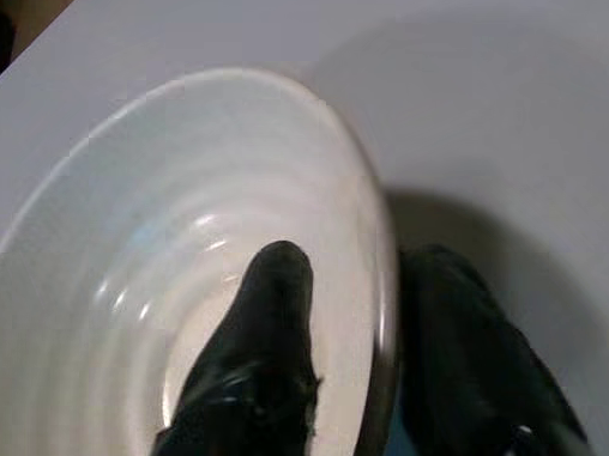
Please report the distance between the lens and pixel 416,261.
A. 13.2 cm
B. 3.2 cm
C. 8.3 cm
D. 5.2 cm
Answer: C.
Which is the more distant of pixel 585,279 and pixel 248,192?
A. pixel 248,192
B. pixel 585,279
Answer: A.
what is distance of pixel 169,170 to the camera
A. 31.3 cm
B. 15.9 cm
Answer: B.
Depth reading at pixel 34,218?
A. 49.0 cm
B. 28.7 cm
C. 16.8 cm
D. 9.8 cm
Answer: C.
